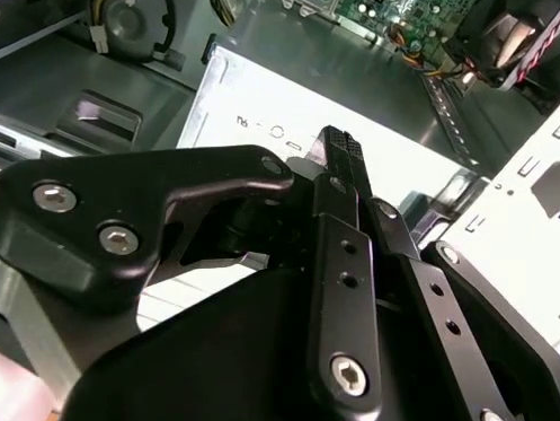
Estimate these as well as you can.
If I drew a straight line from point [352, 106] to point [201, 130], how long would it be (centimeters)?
7.3
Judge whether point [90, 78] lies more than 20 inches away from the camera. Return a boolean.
False
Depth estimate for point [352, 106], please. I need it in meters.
0.206
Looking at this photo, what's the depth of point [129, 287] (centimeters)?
7.2
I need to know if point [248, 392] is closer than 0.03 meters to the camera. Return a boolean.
False
